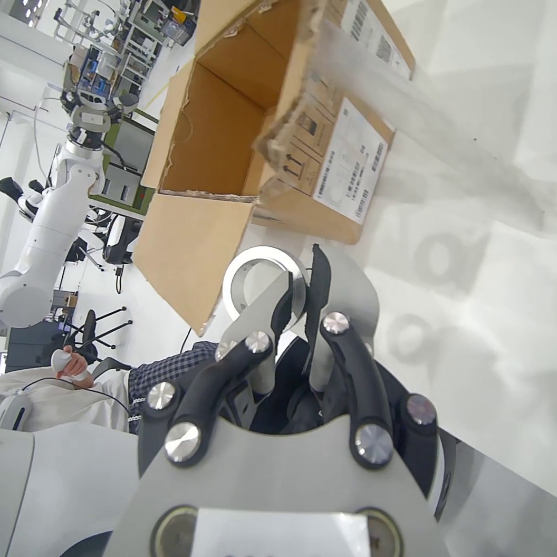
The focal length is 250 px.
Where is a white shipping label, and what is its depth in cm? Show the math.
Pixel: (352, 157)
Opposite edges: (337, 212), (367, 119)
Size in pixels = √((367 − 337)² + (212 − 119)²) = 98 px
Physical size ≈ 10.1 cm
Depth = focal length × physical size / size in pixels = 250 × 10.1 / 98 = 25.8 cm
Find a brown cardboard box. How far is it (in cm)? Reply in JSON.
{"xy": [212, 104], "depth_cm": 43.6}
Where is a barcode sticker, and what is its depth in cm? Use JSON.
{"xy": [376, 29], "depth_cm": 23.1}
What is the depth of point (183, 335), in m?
1.899
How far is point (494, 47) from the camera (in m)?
0.228
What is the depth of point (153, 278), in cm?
31.5
